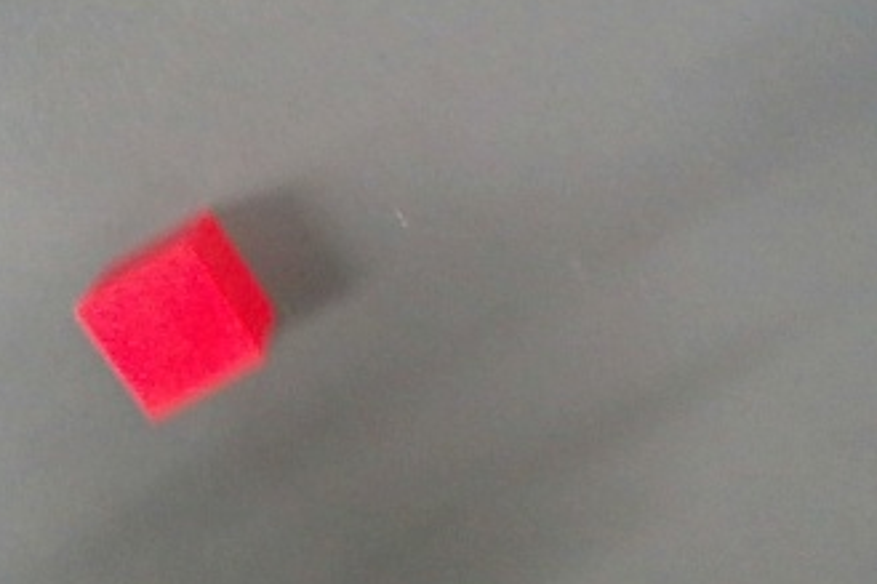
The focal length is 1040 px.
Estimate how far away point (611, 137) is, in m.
0.28
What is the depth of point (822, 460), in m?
0.32
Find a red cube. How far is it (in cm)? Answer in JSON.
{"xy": [177, 316], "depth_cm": 24.7}
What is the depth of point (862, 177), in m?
0.29
